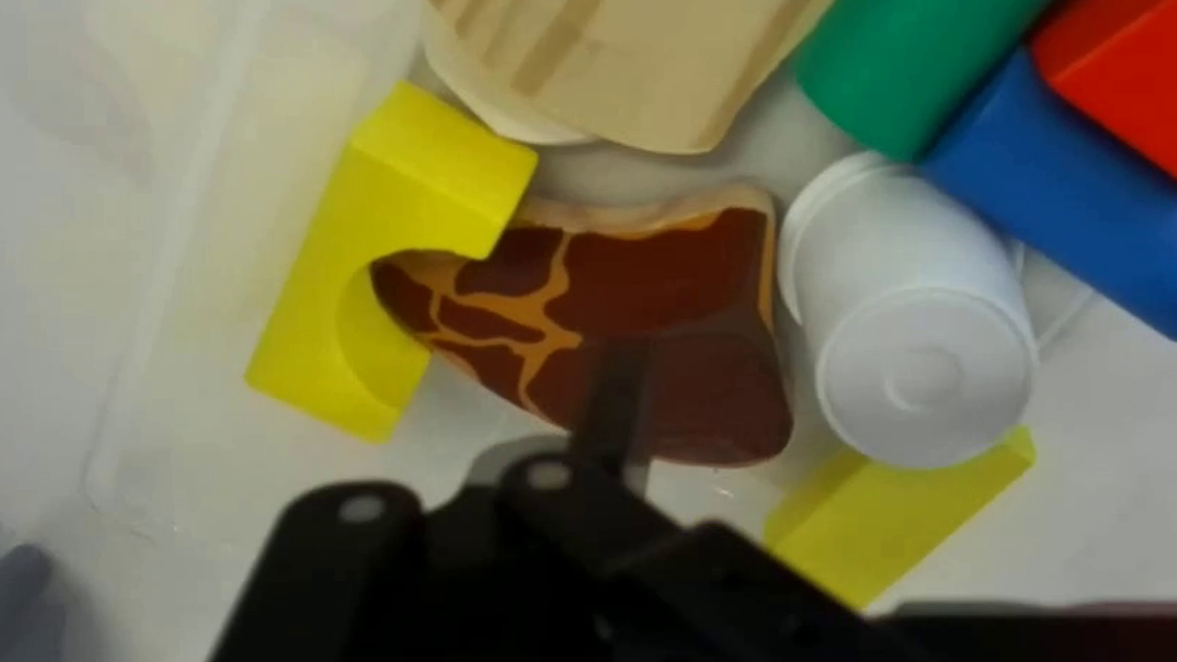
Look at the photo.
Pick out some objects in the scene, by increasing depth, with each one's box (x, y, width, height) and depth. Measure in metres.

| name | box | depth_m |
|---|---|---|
| white plastic cup | [778, 152, 260, 316] | 0.169 |
| yellow block | [246, 83, 292, 358] | 0.177 |
| brown toy steak | [374, 185, 419, 282] | 0.200 |
| yellow block | [766, 429, 269, 180] | 0.227 |

